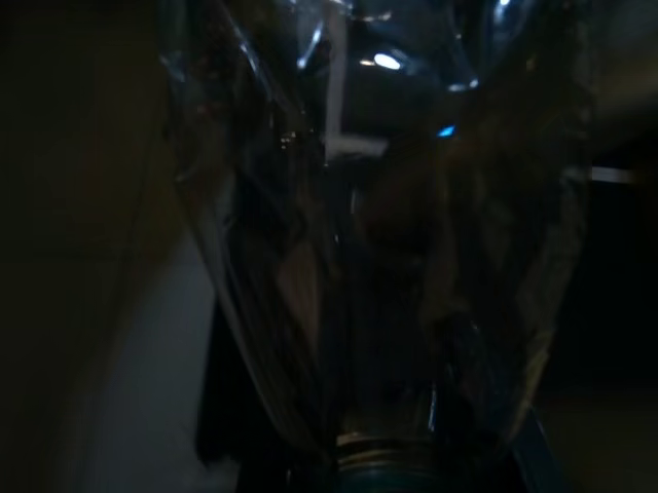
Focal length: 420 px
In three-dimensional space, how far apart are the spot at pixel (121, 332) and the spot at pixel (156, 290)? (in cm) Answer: That's roughly 10.6 cm.
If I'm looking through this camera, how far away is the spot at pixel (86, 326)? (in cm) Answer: Roughly 83.4 cm from the viewpoint.
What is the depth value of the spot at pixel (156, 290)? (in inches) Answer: 33.3 in.
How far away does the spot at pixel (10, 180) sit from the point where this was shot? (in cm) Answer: Roughly 89.3 cm.
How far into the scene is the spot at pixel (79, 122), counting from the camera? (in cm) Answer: Approximately 95.2 cm.
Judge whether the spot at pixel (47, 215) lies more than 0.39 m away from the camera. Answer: yes
